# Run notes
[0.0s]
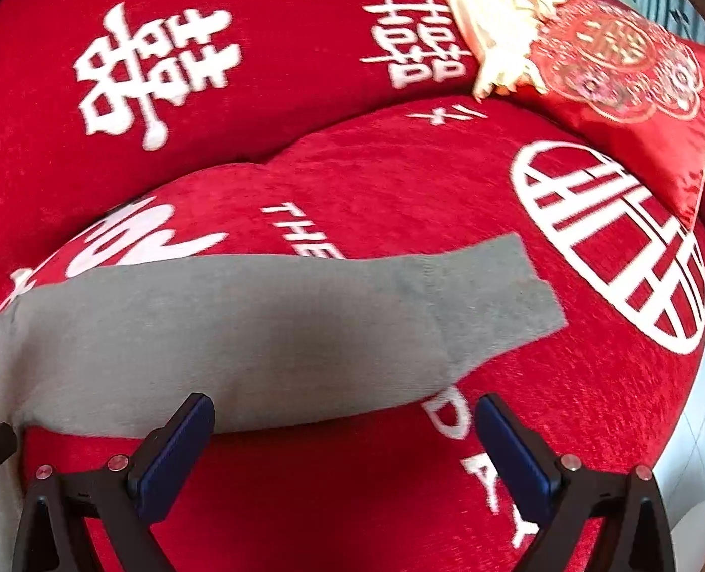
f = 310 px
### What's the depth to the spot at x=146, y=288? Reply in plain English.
The spot at x=146, y=288 sits about 18.3 cm away.

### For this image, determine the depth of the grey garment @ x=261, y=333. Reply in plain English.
It's about 16.5 cm away.

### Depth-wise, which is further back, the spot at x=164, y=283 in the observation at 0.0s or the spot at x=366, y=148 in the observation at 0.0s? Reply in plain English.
The more distant is the spot at x=366, y=148 in the observation at 0.0s.

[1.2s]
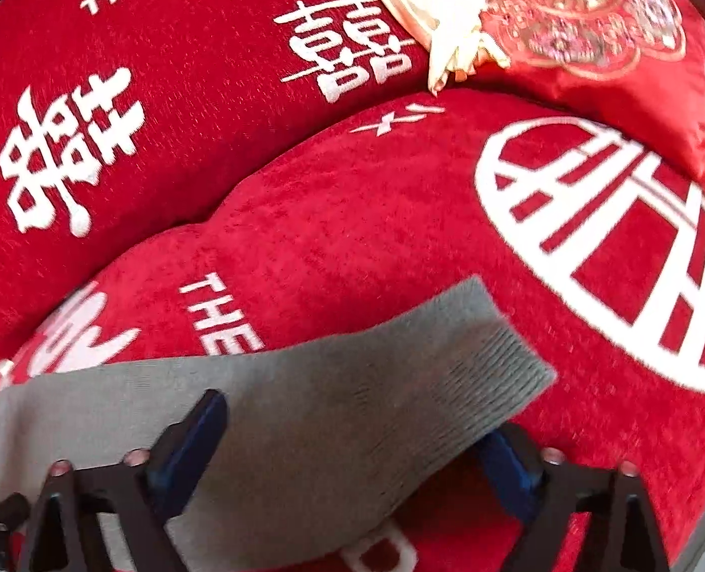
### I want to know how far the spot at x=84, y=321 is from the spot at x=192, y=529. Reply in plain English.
Looks like 23.4 cm.

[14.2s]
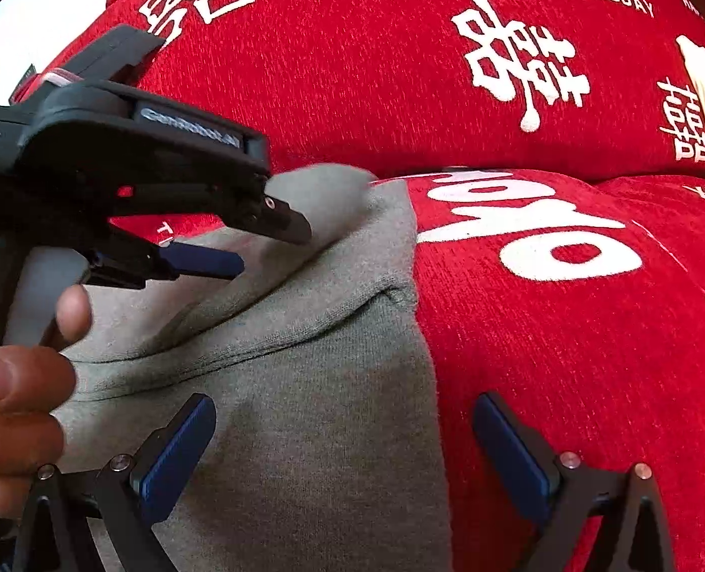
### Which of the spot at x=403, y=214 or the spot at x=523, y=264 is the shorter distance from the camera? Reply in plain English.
Pretty sure it's the spot at x=523, y=264.

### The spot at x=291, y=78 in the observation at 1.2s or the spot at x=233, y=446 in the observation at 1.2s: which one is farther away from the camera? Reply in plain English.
The spot at x=291, y=78 in the observation at 1.2s is the farther one.

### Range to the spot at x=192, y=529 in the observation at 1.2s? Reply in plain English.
8.7 cm, roughly.

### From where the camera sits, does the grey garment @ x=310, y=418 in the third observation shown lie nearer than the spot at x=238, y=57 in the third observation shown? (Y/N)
Y

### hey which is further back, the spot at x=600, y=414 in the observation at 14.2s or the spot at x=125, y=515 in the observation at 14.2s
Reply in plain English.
I'd go with the spot at x=600, y=414 in the observation at 14.2s.

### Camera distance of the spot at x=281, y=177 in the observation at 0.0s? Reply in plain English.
The camera is 32.6 cm from the spot at x=281, y=177 in the observation at 0.0s.

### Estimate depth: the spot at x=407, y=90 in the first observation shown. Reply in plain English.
The depth is 37.1 cm.

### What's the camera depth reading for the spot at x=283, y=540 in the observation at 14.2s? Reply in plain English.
Approximately 7.8 cm.

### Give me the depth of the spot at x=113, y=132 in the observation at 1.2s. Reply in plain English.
Approximately 21.8 cm.

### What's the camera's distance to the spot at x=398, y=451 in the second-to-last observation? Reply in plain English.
I'd estimate 10.5 cm.

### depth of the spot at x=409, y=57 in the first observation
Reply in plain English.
That's 33.6 cm.

